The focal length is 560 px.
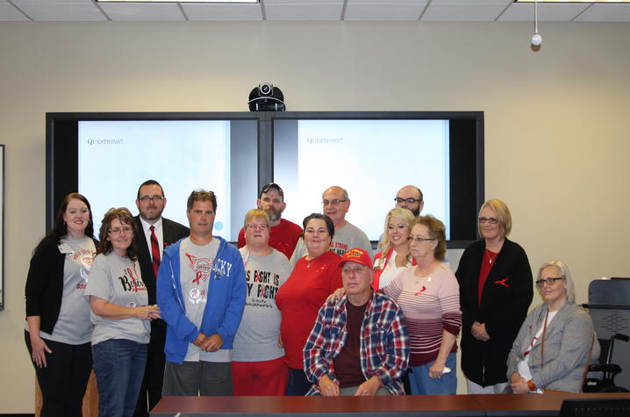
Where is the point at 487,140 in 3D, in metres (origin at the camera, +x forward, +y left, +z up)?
(4.67, -1.44, 0.57)

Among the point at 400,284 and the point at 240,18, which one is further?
the point at 240,18

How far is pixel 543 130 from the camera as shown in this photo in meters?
4.68

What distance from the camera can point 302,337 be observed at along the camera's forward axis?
301 cm

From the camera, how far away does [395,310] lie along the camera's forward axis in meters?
2.70

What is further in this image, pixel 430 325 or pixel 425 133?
pixel 425 133

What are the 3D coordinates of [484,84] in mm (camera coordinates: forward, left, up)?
(4668, -1413, 1030)

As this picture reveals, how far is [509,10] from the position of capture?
14.5ft

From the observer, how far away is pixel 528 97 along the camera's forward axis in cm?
468

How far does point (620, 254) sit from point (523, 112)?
4.69 feet

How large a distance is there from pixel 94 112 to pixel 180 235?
141cm

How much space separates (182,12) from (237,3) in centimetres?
49

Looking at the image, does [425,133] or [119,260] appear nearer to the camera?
[119,260]

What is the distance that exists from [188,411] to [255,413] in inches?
9.3

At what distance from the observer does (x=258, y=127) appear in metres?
4.27

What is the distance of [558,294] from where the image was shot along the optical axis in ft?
9.55

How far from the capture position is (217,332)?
9.77 ft

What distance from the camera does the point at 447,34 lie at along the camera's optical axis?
15.3ft

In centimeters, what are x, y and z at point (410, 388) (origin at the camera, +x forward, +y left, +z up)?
(294, -50, -94)

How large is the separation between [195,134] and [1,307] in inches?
82.5

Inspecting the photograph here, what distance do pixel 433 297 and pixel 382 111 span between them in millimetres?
2113
